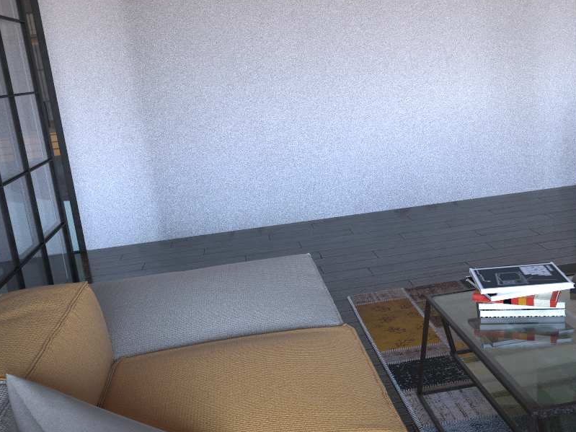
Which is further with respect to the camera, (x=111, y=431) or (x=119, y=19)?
(x=119, y=19)

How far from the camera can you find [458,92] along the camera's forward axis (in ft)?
16.0

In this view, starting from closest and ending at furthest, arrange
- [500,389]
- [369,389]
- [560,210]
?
[369,389] < [500,389] < [560,210]

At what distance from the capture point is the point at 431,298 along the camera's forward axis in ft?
6.88

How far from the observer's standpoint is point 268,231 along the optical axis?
482cm

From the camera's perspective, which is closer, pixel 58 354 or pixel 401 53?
pixel 58 354

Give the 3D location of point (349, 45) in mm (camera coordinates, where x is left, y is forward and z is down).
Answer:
(-456, 4730, -1268)

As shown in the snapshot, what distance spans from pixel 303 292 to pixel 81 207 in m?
2.88

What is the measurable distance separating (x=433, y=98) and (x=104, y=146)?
2488 mm

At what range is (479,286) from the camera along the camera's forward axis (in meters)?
1.90

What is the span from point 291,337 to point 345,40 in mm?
3242

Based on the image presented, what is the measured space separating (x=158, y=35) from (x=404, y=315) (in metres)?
2.78

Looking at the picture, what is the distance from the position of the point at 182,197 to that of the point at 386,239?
1.60 meters

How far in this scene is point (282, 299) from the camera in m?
2.34

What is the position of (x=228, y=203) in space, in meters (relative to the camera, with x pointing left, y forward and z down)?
(0.45, 4.90, -0.09)

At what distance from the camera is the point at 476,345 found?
1.74 metres

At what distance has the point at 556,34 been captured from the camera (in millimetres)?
4866

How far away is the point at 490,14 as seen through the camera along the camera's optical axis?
478 centimetres

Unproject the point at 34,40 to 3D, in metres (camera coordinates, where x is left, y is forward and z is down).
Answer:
(1.76, 4.53, -1.22)

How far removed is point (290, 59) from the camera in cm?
471

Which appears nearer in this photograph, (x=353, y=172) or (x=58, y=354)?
(x=58, y=354)

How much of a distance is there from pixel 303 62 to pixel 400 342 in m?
2.65

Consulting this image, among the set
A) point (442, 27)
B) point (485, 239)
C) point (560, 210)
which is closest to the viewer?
point (485, 239)
